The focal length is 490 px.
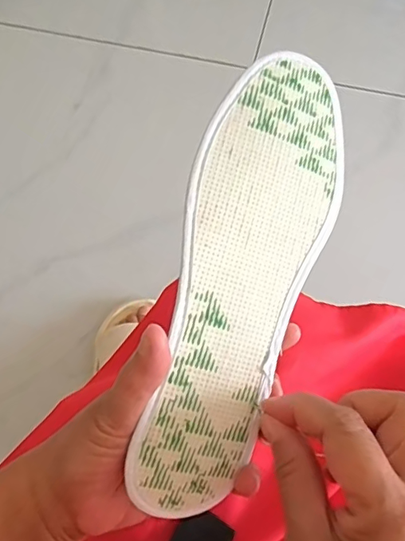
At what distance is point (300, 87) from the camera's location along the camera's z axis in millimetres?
263

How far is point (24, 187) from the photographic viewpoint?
84.2 cm

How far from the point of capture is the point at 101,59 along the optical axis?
0.913 meters

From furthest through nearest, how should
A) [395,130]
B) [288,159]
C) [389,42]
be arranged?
[389,42]
[395,130]
[288,159]

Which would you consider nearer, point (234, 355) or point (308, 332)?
point (234, 355)

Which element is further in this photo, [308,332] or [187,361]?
[308,332]

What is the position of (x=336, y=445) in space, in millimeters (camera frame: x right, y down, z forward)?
(53, 70, 197)

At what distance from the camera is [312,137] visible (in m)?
0.261

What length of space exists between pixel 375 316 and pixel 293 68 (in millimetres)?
211

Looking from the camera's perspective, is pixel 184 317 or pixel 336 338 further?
pixel 336 338

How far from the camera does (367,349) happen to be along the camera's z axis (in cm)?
36.6

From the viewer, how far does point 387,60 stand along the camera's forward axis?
35.64 inches

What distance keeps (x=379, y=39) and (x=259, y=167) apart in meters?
0.853

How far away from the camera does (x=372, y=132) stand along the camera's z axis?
857mm

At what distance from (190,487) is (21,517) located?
0.273ft

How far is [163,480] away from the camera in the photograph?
0.236 meters

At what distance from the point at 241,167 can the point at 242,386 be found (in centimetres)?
10.8

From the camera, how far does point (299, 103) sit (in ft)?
0.857

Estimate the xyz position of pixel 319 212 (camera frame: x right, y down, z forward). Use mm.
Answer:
(61, -30, 257)

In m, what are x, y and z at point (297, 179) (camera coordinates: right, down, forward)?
(0.049, -0.047, 0.255)

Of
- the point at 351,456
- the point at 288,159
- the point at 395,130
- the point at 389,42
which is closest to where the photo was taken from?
the point at 351,456
